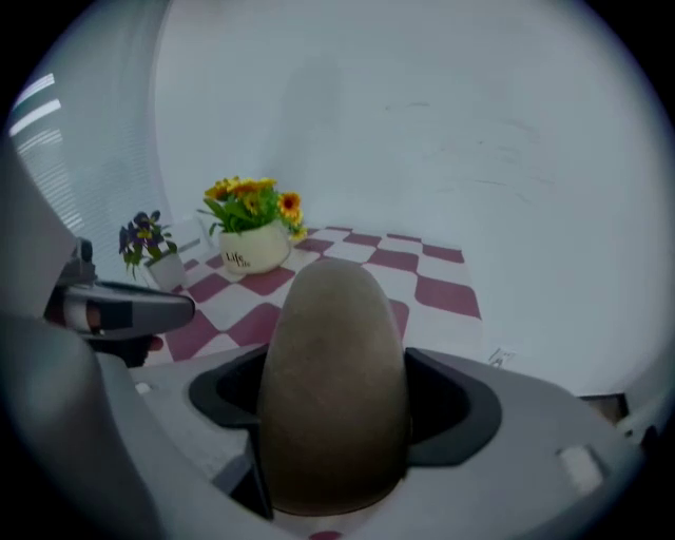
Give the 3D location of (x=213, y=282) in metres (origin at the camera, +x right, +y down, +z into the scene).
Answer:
(-0.219, 0.022, 0.234)

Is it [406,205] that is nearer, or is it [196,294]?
[196,294]

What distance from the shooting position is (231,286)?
0.222 metres

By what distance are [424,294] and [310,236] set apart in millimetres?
287

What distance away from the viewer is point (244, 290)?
21.2 centimetres

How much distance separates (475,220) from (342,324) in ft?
1.260

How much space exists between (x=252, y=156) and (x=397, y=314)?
0.667 metres

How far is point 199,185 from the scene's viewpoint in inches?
23.02

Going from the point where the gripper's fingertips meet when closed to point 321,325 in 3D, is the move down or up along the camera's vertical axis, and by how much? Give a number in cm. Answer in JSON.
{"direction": "up", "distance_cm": 2.7}

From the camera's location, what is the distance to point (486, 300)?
32.9 cm

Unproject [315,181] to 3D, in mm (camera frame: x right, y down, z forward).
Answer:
(-66, -248, 414)

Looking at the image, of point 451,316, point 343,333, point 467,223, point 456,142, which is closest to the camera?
point 343,333

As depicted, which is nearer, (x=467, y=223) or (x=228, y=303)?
(x=228, y=303)

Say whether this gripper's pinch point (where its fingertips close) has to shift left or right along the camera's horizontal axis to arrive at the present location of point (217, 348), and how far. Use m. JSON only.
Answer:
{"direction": "left", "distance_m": 0.117}

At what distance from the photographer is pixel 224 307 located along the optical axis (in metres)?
0.182

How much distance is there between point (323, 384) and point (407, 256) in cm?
26.0

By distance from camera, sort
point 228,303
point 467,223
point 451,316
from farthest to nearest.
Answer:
point 467,223, point 228,303, point 451,316

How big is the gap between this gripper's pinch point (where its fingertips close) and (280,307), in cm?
9.9

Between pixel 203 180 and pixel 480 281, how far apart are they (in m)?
1.176

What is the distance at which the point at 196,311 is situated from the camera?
174mm

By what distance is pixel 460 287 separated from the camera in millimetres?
192

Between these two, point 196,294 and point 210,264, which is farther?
point 210,264

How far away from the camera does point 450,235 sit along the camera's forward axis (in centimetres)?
31.8

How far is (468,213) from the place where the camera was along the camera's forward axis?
27.9 centimetres

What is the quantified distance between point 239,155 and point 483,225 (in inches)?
32.15

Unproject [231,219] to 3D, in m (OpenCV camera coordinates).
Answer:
(-0.152, -0.070, 0.194)

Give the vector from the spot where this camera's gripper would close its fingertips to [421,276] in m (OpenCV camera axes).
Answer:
(0.128, -0.042, 0.112)
